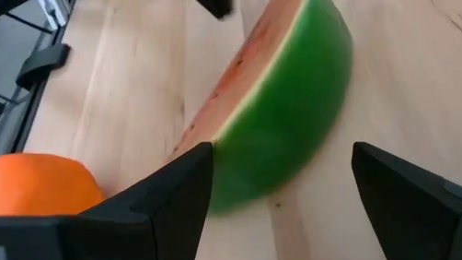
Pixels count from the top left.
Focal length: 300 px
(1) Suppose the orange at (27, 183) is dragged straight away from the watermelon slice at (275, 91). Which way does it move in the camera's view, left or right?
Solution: left
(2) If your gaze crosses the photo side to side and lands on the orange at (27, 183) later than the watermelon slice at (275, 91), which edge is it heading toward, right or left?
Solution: left
